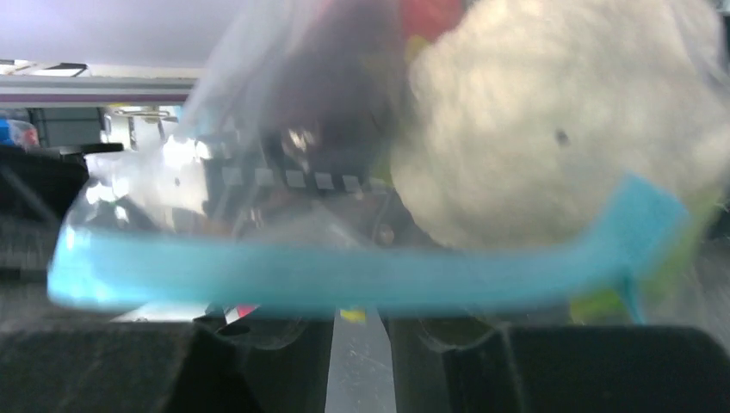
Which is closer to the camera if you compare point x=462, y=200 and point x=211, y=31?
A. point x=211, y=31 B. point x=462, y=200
B. point x=462, y=200
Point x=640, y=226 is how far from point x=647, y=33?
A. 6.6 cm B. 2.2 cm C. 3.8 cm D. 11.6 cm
A. 6.6 cm
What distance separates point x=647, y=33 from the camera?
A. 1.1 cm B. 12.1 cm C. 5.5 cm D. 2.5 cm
B. 12.1 cm
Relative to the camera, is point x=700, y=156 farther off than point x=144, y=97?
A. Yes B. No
B. No
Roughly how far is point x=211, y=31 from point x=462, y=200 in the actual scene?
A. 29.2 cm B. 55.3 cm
B. 55.3 cm
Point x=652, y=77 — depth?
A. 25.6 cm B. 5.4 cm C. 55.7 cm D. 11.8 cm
D. 11.8 cm
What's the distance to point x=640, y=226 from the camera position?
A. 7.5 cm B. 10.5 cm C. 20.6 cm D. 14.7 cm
B. 10.5 cm
